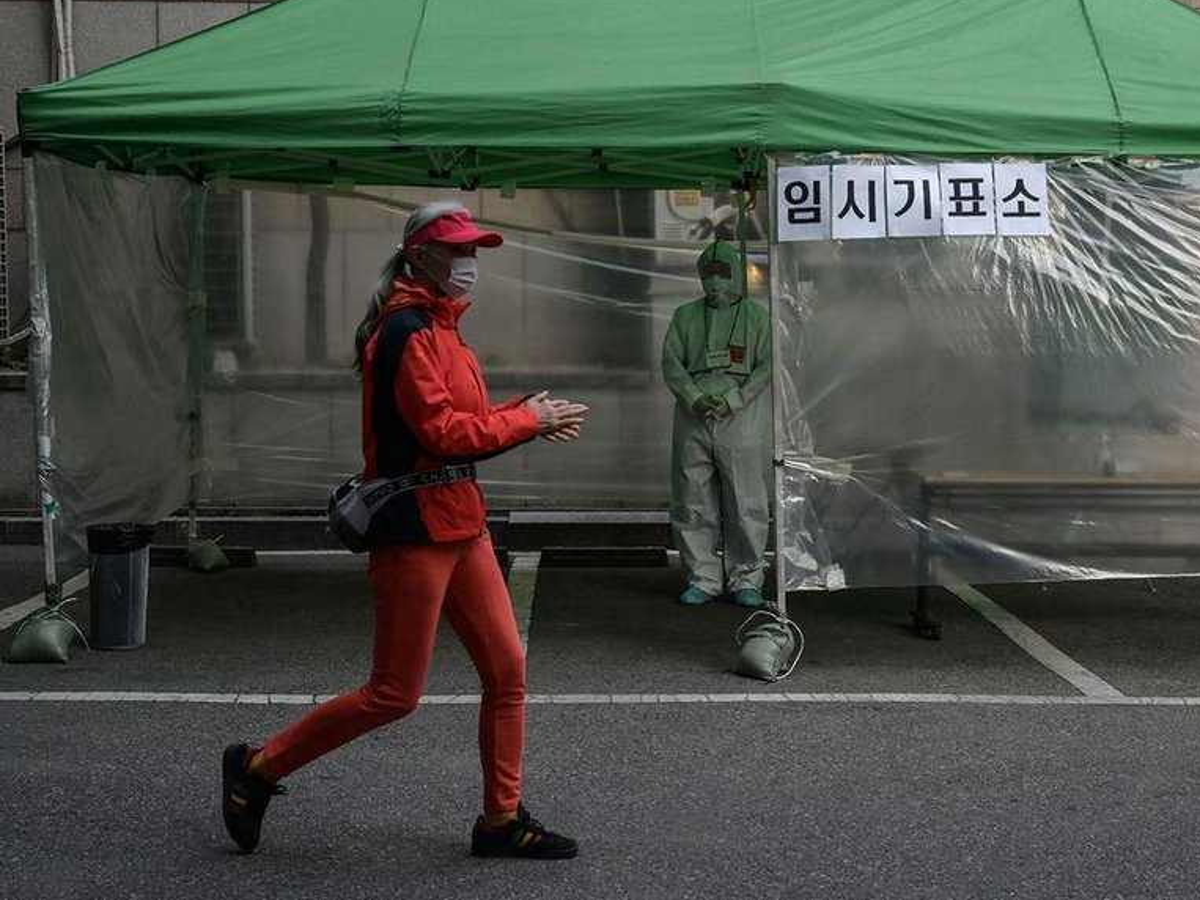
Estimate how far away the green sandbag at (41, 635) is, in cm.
685.5
